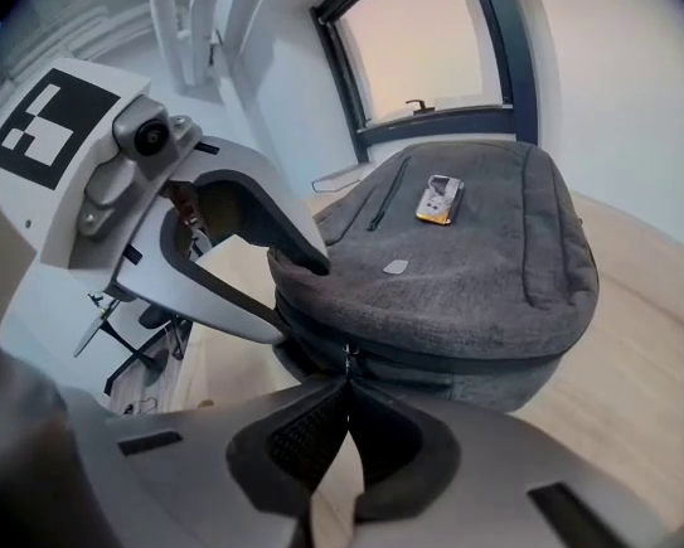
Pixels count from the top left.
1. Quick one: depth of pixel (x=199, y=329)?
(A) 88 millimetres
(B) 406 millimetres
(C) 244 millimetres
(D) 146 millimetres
(C)
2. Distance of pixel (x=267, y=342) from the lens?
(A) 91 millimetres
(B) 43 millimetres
(A)
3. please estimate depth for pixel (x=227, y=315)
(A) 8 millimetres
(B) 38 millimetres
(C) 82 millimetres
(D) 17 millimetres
(C)
